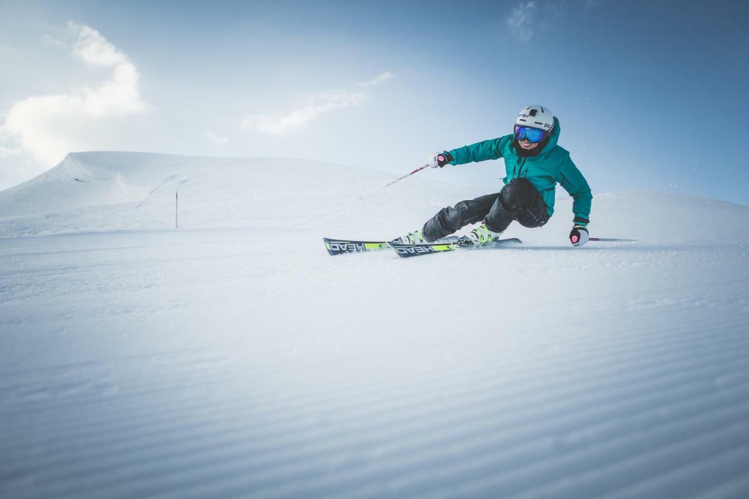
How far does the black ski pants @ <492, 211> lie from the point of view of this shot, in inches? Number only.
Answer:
87.4
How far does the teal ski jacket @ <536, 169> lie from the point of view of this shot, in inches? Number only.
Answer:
84.7
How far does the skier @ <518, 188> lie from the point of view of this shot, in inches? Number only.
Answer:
83.1
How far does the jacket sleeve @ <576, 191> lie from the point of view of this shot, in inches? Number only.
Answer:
90.5
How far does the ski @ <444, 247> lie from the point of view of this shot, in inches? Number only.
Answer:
86.7
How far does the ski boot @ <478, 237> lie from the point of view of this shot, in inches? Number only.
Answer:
88.7
